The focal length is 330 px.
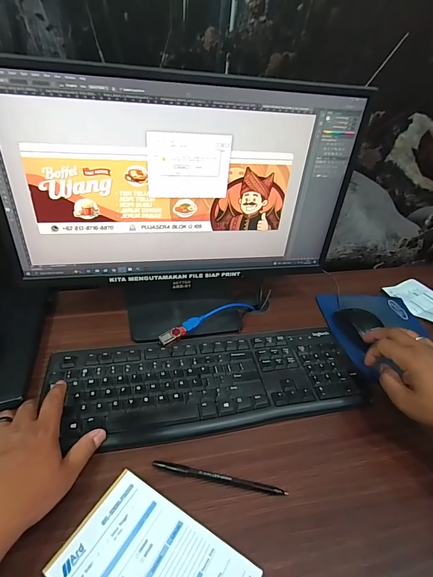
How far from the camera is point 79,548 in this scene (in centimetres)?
31.0

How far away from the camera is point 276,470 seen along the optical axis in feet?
1.262

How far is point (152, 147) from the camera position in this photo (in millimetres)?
425

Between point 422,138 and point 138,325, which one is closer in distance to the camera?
point 138,325

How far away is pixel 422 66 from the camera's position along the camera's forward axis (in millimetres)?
557

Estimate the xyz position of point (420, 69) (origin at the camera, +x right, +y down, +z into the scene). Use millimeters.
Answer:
(344, -370, 559)

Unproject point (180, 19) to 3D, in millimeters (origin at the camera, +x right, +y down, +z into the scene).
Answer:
(-49, -363, 447)

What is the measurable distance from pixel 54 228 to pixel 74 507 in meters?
0.340

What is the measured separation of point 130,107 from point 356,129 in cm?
31.0

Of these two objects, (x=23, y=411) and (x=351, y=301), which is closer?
(x=23, y=411)

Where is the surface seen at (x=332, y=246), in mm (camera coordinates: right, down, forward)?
(262, -95, 747)

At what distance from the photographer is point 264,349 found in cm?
51.2

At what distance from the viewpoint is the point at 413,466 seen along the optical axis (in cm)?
40.8

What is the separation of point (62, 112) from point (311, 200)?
14.23 inches

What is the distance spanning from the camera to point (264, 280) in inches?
26.10

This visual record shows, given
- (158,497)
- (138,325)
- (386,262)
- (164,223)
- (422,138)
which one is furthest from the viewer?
(386,262)

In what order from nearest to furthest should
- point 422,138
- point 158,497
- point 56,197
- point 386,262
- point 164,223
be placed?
1. point 158,497
2. point 56,197
3. point 164,223
4. point 422,138
5. point 386,262

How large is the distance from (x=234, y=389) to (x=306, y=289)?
0.309 metres

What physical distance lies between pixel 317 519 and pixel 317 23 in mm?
645

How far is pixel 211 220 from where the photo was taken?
0.504m

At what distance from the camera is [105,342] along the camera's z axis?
526 mm

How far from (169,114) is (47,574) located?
19.27 inches

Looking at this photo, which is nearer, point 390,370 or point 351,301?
point 390,370
